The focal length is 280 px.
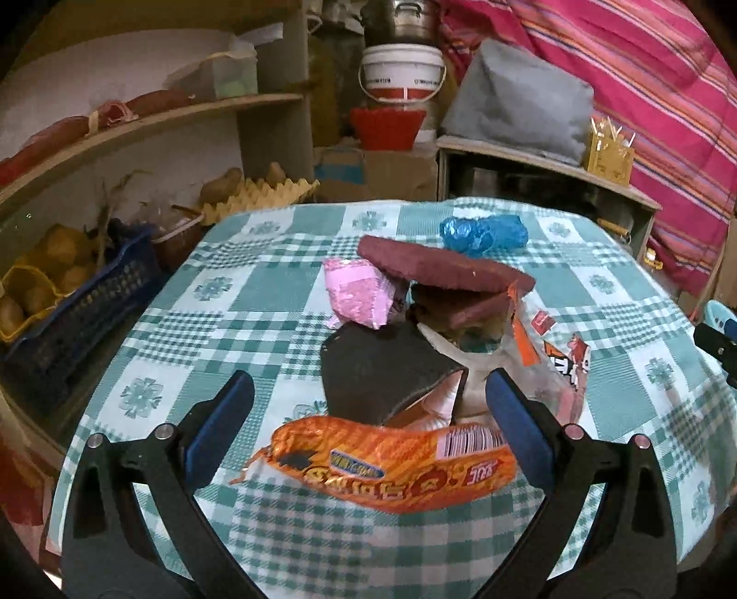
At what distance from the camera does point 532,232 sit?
1.262 feet

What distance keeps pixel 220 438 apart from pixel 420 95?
1.029m

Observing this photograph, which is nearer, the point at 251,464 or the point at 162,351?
the point at 251,464

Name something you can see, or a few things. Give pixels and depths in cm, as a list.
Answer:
- checked tablecloth (285, 238): 37.1 cm
- orange wrapper (392, 466): 10.6 cm

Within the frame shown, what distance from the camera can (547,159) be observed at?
2.200ft

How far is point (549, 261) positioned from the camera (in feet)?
1.057

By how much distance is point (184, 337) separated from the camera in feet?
0.755

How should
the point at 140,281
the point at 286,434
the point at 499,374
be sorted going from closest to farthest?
the point at 499,374, the point at 286,434, the point at 140,281

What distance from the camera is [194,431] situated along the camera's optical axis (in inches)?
2.52

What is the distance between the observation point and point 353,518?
0.118 metres

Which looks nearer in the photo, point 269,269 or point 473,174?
point 269,269

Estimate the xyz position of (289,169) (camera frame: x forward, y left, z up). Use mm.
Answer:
(765, 235, 368)

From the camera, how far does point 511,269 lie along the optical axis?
0.184m

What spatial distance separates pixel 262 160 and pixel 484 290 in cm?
84.0

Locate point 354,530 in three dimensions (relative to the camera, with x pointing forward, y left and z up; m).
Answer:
(0.112, 0.007, -0.126)

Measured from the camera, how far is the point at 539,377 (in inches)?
4.83

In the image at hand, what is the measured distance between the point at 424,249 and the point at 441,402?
0.280 ft

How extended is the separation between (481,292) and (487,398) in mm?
78
